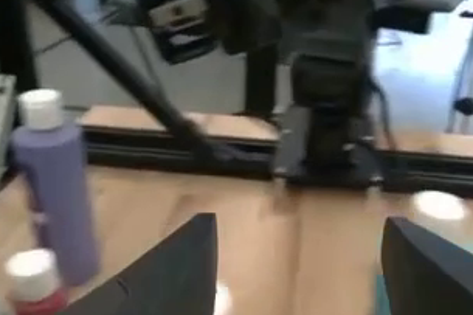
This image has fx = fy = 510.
- How long is the purple bottle in actual size?
Options: 27.6 cm | 5.9 cm | 16.5 cm | 9.8 cm
- 16.5 cm
- Does the purple bottle measure less than 3 cm from side to side?
Options: Yes | No
- No
- Am I right that the white cap @ [42, 114] is wider than 5 cm?
Options: Yes | No
- No
- What is the distance between the camera and the purple bottle?
Options: 73.1 cm | 18.1 cm | 36.4 cm
- 36.4 cm
